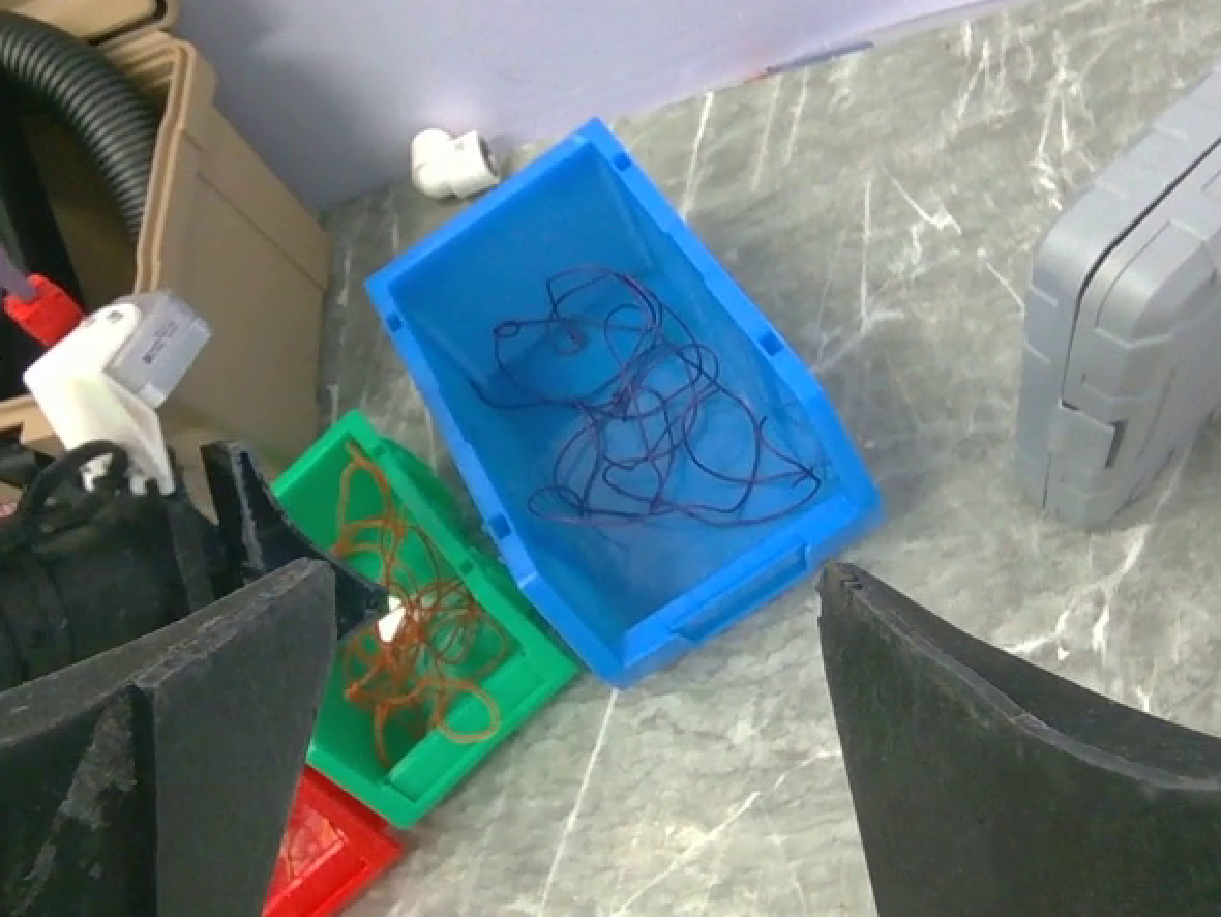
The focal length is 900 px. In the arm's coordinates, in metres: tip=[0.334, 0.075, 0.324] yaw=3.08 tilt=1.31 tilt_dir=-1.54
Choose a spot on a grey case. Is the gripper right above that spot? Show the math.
Grey case: pixel (1178, 253)
Going straight down, the gripper lands at: (828, 769)
Offset right in the image ≈ 0.136 m
Offset up in the image ≈ 0.115 m
Image right, in the arm's axes = (cos(yaw), sin(yaw)) = (cos(3.08), sin(3.08)) = (-0.998, 0.062)
Image up, in the arm's axes = (-sin(yaw), cos(yaw)) = (-0.062, -0.998)
Move = offset right × image right + offset up × image up = 0.136 × (-0.998, 0.062) + 0.115 × (-0.062, -0.998) = (-0.143, -0.106) m
Goal = tip + move = (0.334, 0.075) + (-0.143, -0.106) = (0.191, -0.031) m
Length of the move = √((-0.143)² + (-0.106)²) = 0.178 m
Lined up (within 0.02 m)? 0.178 ≥ 0.02, so no
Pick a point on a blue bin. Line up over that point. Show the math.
Blue bin: pixel (659, 464)
Going straight down, the gripper lands at: (828, 769)
Offset right in the image ≈ -0.075 m
Offset up in the image ≈ 0.165 m
Image right, in the arm's axes = (cos(yaw), sin(yaw)) = (cos(3.08), sin(3.08)) = (-0.998, 0.062)
Image up, in the arm's axes = (-sin(yaw), cos(yaw)) = (-0.062, -0.998)
Move = offset right × image right + offset up × image up = -0.075 × (-0.998, 0.062) + 0.165 × (-0.062, -0.998) = (0.065, -0.169) m
Goal = tip + move = (0.334, 0.075) + (0.065, -0.169) = (0.399, -0.094) m
Length of the move = √(0.065² + (-0.169)²) = 0.181 m
Already lined up (within 0.02 m)? 0.181 ≥ 0.02, so no
